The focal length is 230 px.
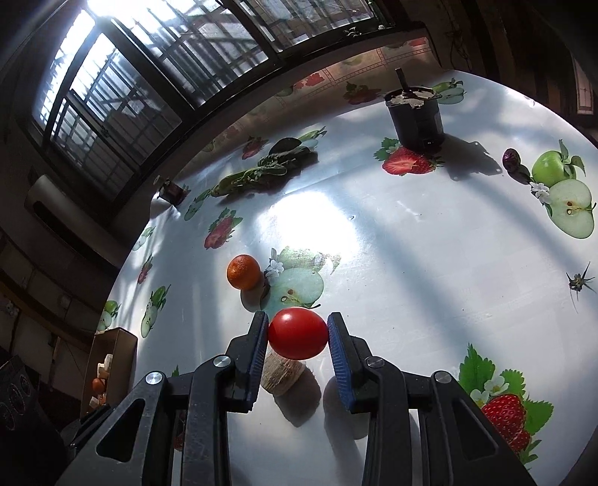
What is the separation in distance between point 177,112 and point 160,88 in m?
0.219

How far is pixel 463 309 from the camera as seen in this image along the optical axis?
0.362 ft

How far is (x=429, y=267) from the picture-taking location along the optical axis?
13.9cm

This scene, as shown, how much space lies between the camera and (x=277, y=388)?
0.437 ft

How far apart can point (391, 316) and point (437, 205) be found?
0.331 feet

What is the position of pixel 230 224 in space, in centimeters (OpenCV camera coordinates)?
(-9.2, -4.8, 31.7)

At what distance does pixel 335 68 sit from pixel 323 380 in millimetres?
523

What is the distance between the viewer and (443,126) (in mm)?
206

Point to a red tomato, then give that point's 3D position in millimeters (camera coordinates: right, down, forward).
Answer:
(298, 333), at (2, 38, 112)

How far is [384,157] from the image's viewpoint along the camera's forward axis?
0.748 ft

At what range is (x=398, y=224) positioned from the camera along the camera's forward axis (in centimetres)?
17.2

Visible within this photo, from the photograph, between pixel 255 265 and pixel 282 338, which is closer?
pixel 282 338

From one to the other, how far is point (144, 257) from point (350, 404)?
0.603 metres

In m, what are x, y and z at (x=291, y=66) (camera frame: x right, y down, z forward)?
(-0.017, -0.896, 0.795)

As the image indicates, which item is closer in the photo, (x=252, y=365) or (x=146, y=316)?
(x=252, y=365)

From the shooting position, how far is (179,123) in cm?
117.8

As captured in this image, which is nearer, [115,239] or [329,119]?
[329,119]

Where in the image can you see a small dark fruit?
(511, 159)

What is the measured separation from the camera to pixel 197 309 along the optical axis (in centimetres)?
24.7
